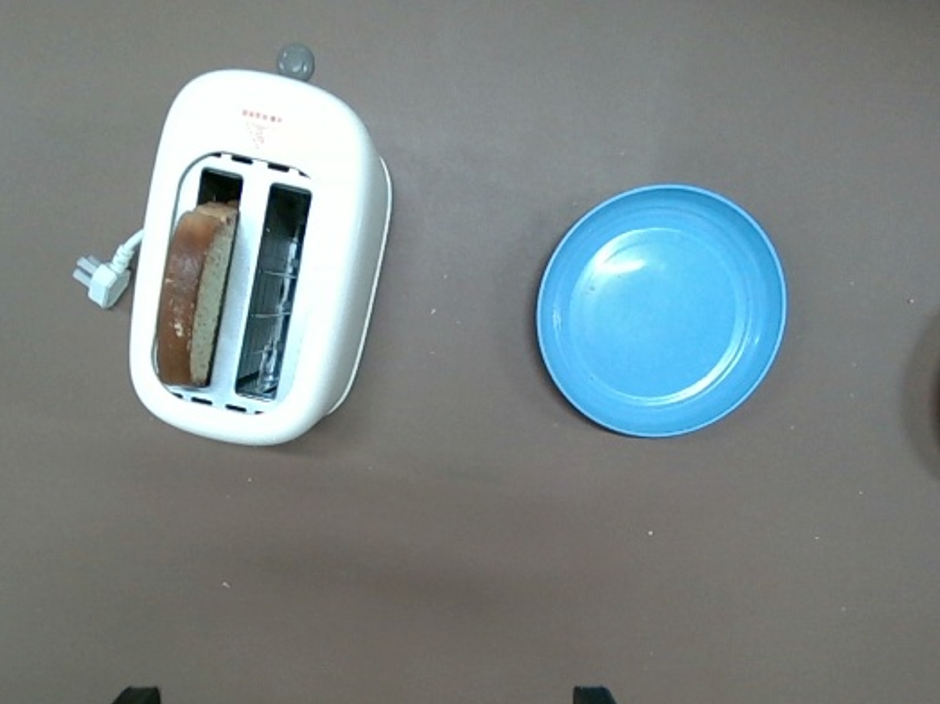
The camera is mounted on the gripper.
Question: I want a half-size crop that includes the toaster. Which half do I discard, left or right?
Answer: right

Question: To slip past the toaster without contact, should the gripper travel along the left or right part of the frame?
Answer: right

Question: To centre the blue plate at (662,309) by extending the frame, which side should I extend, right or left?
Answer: right

